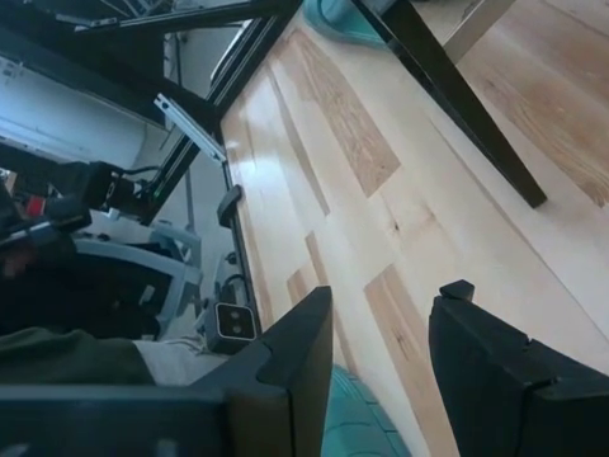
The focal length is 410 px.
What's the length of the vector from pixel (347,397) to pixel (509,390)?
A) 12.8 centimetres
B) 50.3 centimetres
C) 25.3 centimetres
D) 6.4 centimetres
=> C) 25.3 centimetres
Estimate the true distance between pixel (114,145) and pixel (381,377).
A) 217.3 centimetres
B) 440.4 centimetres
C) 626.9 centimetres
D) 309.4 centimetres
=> B) 440.4 centimetres
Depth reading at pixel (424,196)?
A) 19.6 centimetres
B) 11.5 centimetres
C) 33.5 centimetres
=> C) 33.5 centimetres
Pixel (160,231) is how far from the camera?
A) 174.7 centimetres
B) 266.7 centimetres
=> A) 174.7 centimetres
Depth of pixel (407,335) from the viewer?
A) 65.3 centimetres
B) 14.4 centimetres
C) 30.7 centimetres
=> C) 30.7 centimetres
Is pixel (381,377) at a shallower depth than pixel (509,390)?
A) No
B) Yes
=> A) No
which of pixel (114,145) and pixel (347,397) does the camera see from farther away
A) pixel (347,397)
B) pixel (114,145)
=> B) pixel (114,145)
